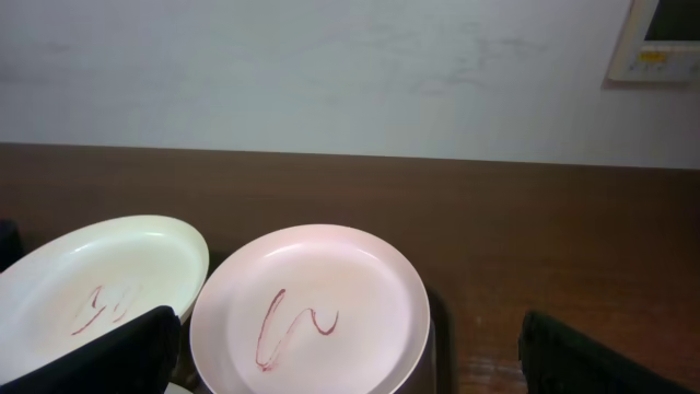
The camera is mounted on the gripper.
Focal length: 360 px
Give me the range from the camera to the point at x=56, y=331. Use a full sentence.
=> The distance from the camera to the point at x=56, y=331 comes out to 28.2 centimeters.
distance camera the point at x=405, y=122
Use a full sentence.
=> From the lens, the point at x=405, y=122 is about 54.6 centimeters away.
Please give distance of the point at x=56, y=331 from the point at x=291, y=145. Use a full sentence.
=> distance from the point at x=56, y=331 to the point at x=291, y=145 is roughly 38.5 centimeters
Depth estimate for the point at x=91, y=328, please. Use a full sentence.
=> The estimated depth of the point at x=91, y=328 from the camera is 28.4 centimeters.
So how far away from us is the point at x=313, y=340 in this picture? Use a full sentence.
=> The z-distance from the camera to the point at x=313, y=340 is 27.2 centimeters.
